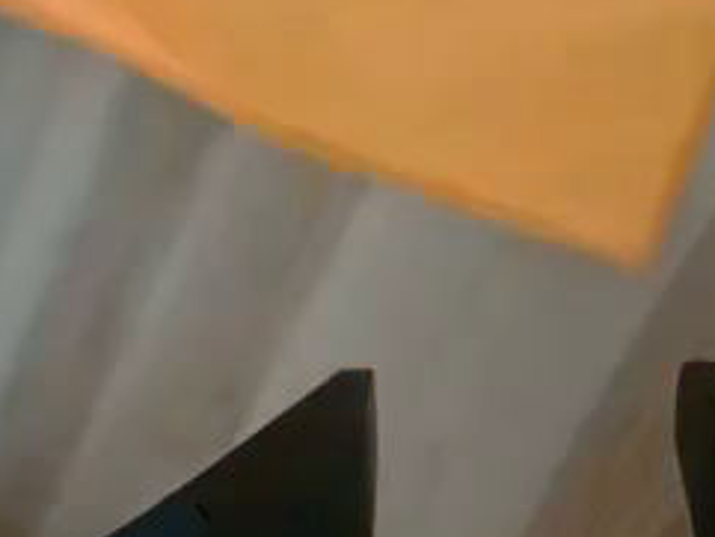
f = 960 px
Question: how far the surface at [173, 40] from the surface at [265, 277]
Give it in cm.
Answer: Around 7.3cm.

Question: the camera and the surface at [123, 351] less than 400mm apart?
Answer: yes

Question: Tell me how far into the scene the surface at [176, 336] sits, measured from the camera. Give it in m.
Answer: Its depth is about 0.303m.

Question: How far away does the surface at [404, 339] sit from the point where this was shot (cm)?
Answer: Looks like 28.9cm.

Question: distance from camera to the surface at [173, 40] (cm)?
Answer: Its depth is about 26.7cm.

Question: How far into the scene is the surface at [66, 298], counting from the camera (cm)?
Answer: About 30.6cm.

